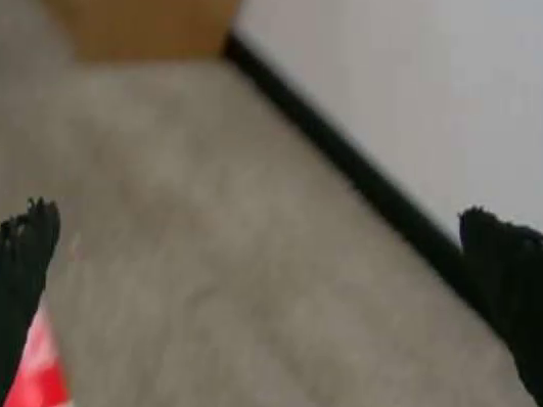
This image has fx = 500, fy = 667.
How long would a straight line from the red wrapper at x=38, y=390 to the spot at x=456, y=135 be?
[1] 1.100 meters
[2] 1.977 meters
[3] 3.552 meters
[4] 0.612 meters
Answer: 4
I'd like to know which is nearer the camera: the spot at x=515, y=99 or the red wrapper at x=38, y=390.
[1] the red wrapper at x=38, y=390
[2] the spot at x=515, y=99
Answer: 1
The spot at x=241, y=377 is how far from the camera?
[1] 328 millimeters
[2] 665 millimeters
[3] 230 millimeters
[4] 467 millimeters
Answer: 4
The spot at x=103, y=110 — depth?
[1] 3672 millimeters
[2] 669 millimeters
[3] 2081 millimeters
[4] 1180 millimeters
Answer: 2
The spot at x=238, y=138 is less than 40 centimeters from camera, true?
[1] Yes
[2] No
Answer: 2
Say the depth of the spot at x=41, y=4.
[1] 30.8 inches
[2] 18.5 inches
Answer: 1
